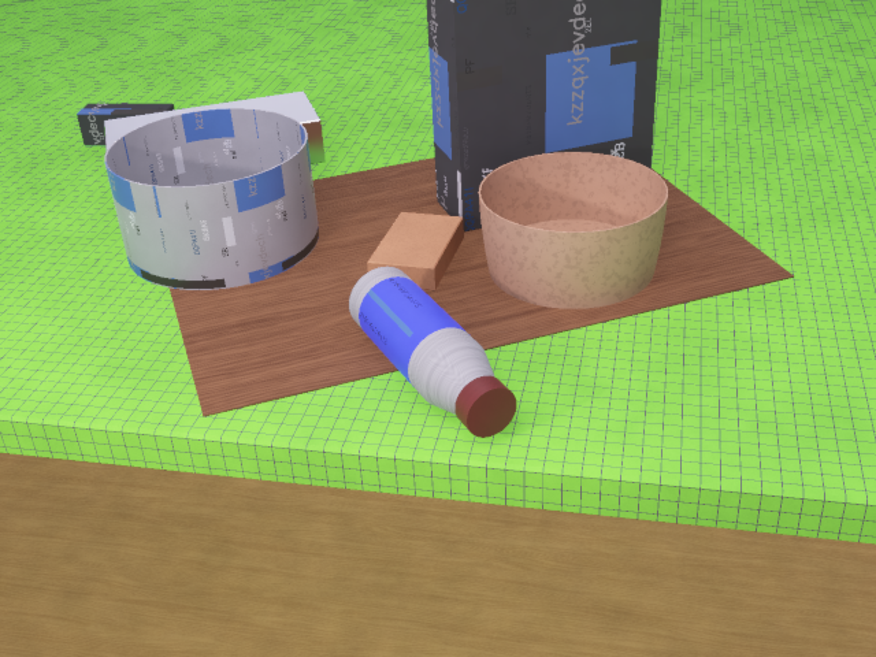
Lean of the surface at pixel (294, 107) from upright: 90 degrees
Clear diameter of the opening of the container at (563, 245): 12.0 centimeters
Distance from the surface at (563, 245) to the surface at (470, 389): 14.0 centimeters
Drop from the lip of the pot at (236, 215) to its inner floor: 7.3 centimeters
